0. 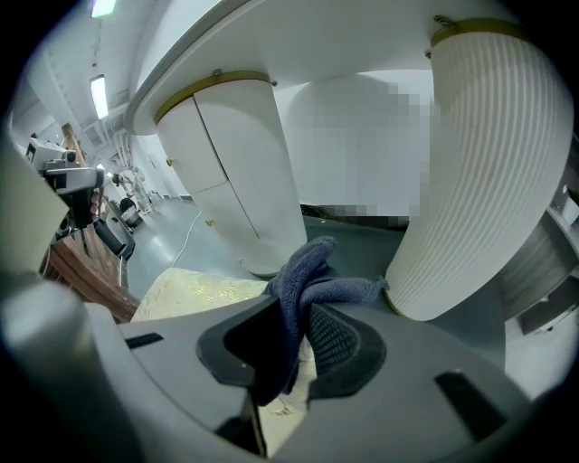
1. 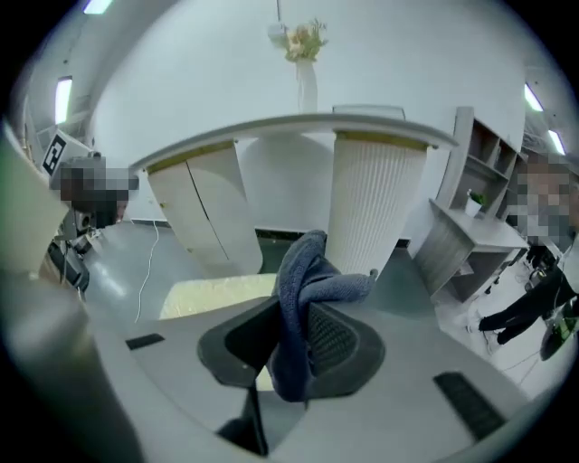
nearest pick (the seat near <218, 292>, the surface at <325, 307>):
The surface at <325, 307>
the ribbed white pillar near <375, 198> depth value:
31.8cm
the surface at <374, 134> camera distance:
22.9cm
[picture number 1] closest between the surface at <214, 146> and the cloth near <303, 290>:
The cloth near <303, 290>
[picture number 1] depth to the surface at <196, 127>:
66.5cm
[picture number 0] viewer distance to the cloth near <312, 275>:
10.9cm
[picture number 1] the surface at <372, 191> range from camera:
31.2cm
